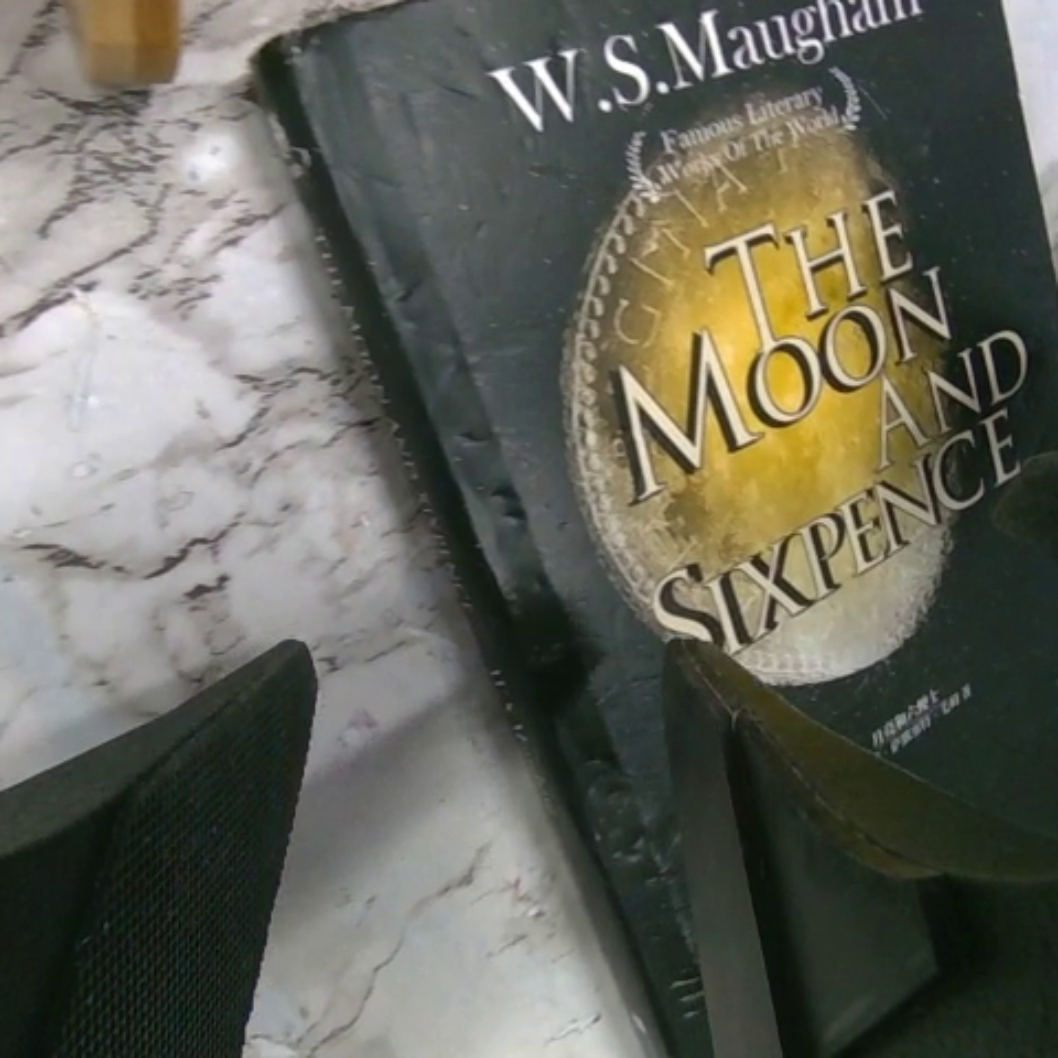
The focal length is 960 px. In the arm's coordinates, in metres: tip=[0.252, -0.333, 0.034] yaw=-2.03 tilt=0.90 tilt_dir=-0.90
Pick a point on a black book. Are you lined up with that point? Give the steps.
Black book: pixel (677, 210)
Going straight down, the gripper lands at: (430, 636)
Gap right in the picture ≈ 0.038 m
Gap up in the picture ≈ 0.074 m
Picture right, in the arm's axes = (cos(yaw), sin(yaw)) = (cos(-2.03), sin(-2.03)) = (-0.443, -0.896)
Picture up, in the arm's axes = (-sin(yaw), cos(yaw)) = (0.896, -0.443)
Move = gap right × picture right + gap up × picture up = 0.038 × (-0.443, -0.896) + 0.074 × (0.896, -0.443) = (0.049, -0.067) m
New position = tip + move = (0.252, -0.333) + (0.049, -0.067) = (0.301, -0.400) m
Distance to move = √(0.049² + (-0.067)²) = 0.083 m
Lined up (within 0.02 m)? 0.083 ≥ 0.02, so no
